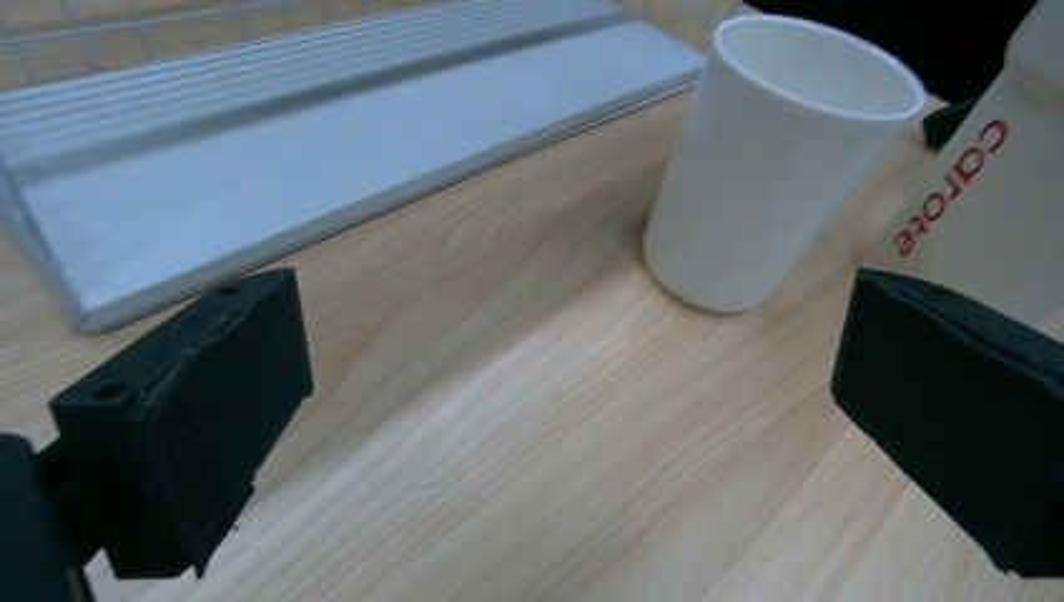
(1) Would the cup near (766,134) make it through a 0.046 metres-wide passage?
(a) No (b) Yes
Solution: a
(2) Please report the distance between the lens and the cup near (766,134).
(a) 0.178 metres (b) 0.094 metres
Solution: a
